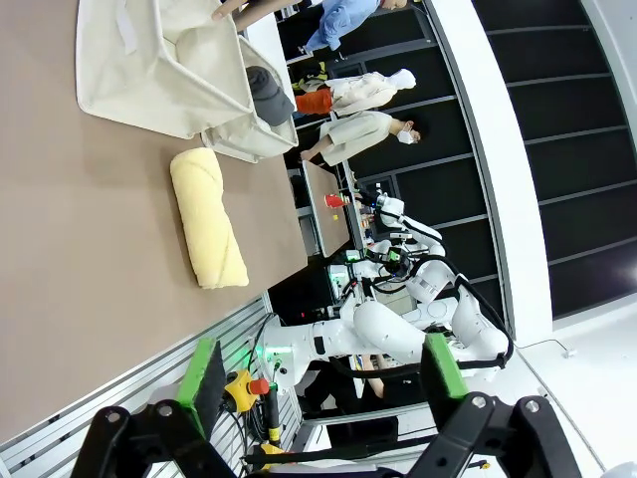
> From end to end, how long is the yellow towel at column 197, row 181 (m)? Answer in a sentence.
The longest side of the yellow towel at column 197, row 181 is approximately 0.209 metres.
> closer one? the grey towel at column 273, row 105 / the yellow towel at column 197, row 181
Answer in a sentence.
Between the yellow towel at column 197, row 181 and the grey towel at column 273, row 105, the nearer to the camera turns out to be the yellow towel.
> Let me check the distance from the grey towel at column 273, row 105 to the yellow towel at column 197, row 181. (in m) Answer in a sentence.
The grey towel at column 273, row 105 and the yellow towel at column 197, row 181 are 0.331 metres apart.
